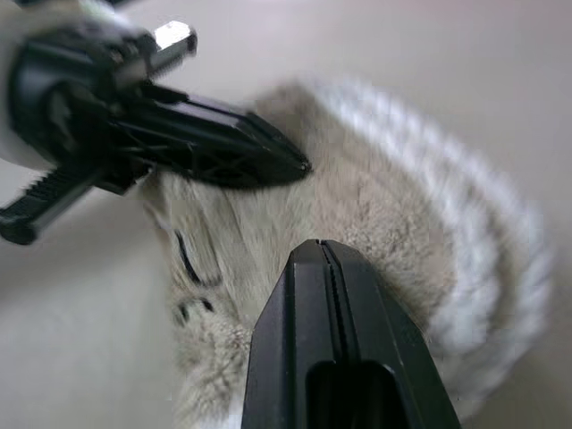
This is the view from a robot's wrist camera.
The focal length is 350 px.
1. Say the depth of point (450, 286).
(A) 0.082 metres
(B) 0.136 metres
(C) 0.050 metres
(A) 0.082 metres
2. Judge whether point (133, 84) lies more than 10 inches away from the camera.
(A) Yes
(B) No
(B) No
